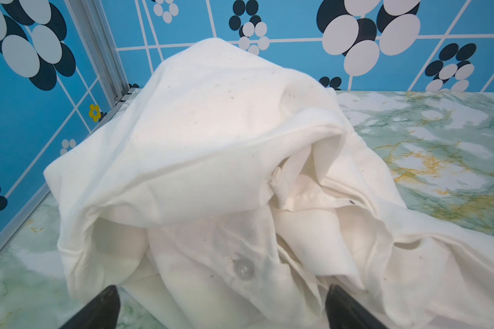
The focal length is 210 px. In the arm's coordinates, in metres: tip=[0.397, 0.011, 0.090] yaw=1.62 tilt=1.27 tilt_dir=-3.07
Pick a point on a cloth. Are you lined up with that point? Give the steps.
Cloth: pixel (215, 245)
Spot straight below the gripper: (221, 328)
Gap right in the picture ≈ -0.001 m
Gap up in the picture ≈ 0.025 m
Picture right, in the arm's axes = (cos(yaw), sin(yaw)) = (cos(1.62), sin(1.62)) = (-0.049, 0.999)
Picture up, in the arm's axes = (-sin(yaw), cos(yaw)) = (-0.999, -0.049)
Move = gap right × picture right + gap up × picture up = -0.001 × (-0.049, 0.999) + 0.025 × (-0.999, -0.049) = (-0.025, -0.002) m
New position = tip + move = (0.397, 0.011) + (-0.025, -0.002) = (0.372, 0.009) m
Distance to move = √((-0.025)² + (-0.002)²) = 0.025 m
Lined up (within 0.02 m)? 0.025 ≥ 0.02, so no
